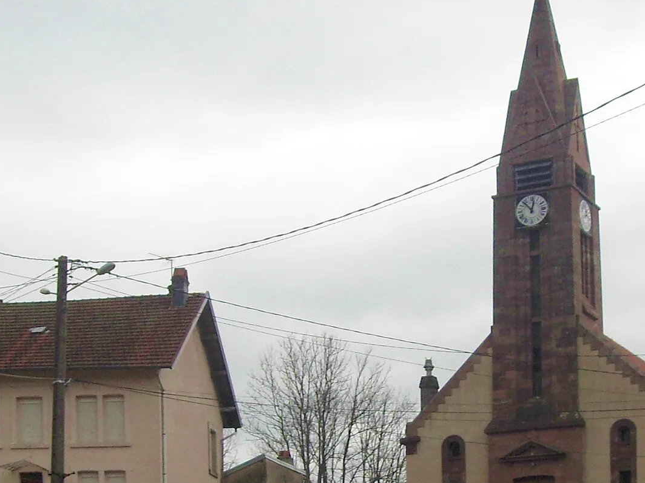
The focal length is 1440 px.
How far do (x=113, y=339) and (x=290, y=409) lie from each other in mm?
19221

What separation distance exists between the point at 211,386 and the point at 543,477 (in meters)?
13.3

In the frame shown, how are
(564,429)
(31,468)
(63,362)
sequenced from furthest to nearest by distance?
(564,429)
(31,468)
(63,362)

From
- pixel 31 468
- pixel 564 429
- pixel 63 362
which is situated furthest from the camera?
pixel 564 429

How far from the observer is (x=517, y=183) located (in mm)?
57450

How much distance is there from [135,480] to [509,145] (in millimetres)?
21423

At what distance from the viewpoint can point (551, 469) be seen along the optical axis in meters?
54.3

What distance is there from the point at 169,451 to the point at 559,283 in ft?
58.3

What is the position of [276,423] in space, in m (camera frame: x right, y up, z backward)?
(-2.11, -8.32, -65.47)

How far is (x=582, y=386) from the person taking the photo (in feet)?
180

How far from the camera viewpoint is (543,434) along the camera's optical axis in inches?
2163

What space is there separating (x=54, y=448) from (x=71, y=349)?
1567 cm

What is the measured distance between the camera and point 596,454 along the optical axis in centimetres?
5398

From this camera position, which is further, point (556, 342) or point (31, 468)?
point (556, 342)

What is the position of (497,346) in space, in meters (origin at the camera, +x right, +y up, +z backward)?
(6.93, -4.14, -56.44)

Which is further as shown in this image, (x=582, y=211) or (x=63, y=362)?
(x=582, y=211)

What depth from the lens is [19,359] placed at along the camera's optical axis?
4753cm

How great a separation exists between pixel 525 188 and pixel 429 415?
9.95 m

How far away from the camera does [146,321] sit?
157ft

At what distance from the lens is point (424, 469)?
57.7 metres

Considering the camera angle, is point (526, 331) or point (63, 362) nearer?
point (63, 362)

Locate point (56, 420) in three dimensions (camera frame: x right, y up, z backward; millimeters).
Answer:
(-5789, -3904, -31380)

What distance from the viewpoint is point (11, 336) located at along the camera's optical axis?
48895mm
